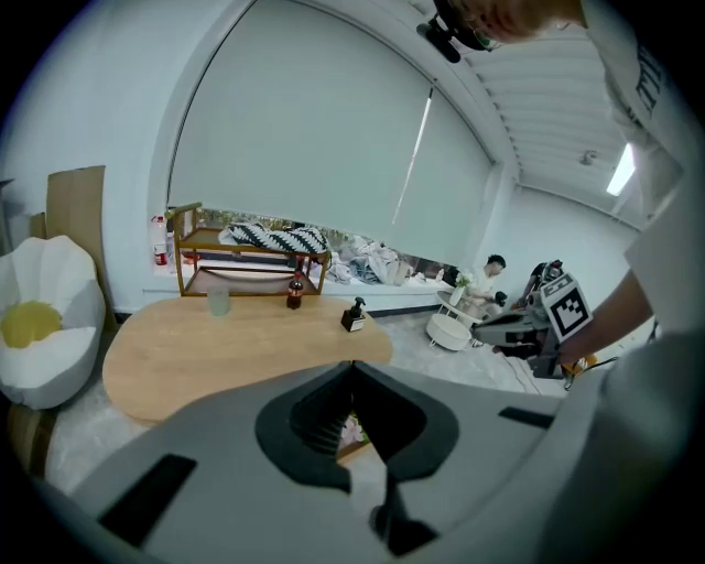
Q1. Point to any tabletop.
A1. column 242, row 340

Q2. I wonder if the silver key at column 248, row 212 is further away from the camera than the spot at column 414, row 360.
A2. Not in the image

